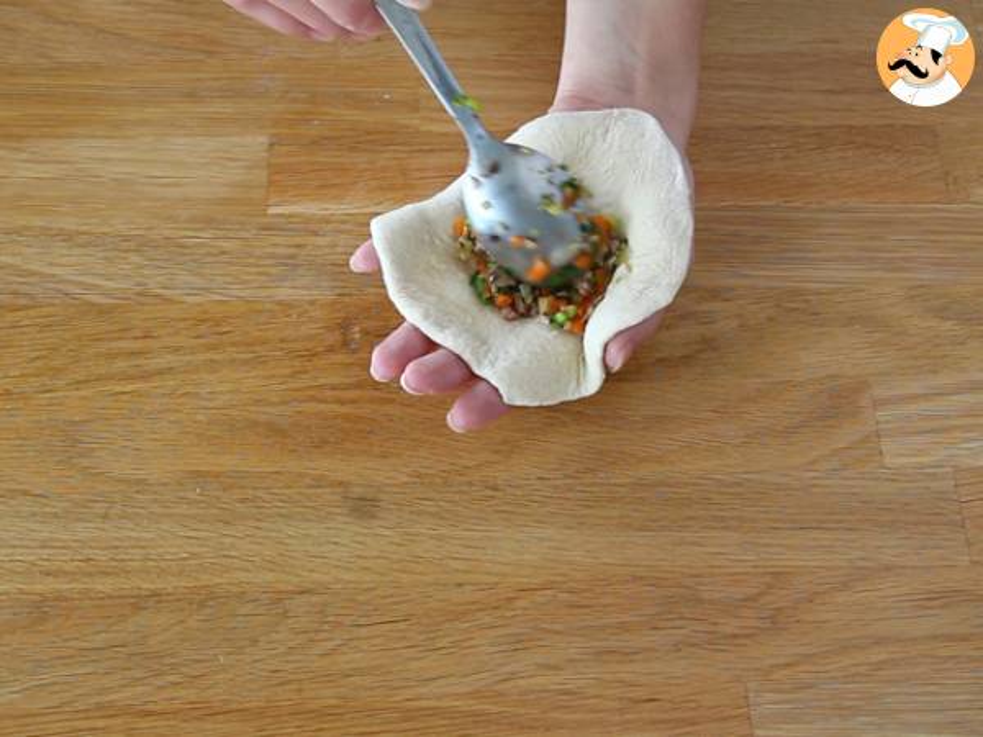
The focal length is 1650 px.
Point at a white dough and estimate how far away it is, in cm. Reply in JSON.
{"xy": [533, 344], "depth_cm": 73.0}
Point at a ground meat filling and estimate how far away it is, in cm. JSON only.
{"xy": [557, 287], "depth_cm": 73.7}
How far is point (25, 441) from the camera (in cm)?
73.1
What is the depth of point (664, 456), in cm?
73.8
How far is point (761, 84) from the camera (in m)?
0.839
